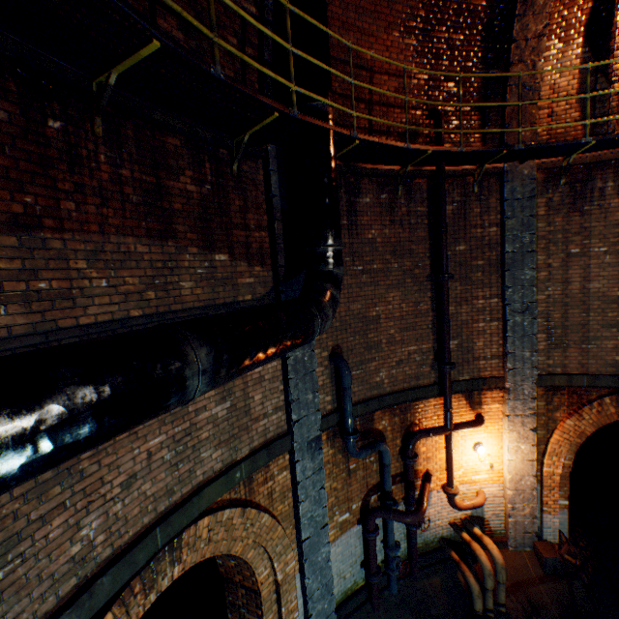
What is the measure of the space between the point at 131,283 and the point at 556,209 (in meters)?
8.57

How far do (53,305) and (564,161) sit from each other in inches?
367

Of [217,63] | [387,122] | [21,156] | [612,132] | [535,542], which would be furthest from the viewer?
[535,542]

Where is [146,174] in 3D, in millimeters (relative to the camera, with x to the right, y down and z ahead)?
(-1929, -1597, 3664)

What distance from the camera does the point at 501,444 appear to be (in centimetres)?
770

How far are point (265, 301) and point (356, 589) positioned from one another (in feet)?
22.4

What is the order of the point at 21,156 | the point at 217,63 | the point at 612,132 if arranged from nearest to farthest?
the point at 21,156 < the point at 217,63 < the point at 612,132

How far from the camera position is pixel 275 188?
16.6ft

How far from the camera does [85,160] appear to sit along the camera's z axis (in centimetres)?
309

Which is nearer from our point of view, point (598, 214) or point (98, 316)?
point (98, 316)

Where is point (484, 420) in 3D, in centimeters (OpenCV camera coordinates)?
(415, 263, 736)

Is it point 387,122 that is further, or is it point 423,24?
point 423,24

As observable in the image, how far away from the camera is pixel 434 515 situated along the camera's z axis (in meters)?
7.69

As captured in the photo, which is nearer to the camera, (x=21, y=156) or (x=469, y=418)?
(x=21, y=156)

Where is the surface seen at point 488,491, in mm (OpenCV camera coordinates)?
(4542, 4616, 7836)

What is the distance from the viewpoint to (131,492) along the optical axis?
11.3 feet

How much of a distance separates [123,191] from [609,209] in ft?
30.3

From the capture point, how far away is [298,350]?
5.46 meters

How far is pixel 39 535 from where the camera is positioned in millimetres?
2637

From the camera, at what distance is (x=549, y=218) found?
702 cm

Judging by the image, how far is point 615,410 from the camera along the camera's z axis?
23.1 ft

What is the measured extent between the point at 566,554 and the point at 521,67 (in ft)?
36.9

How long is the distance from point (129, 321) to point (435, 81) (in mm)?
7417
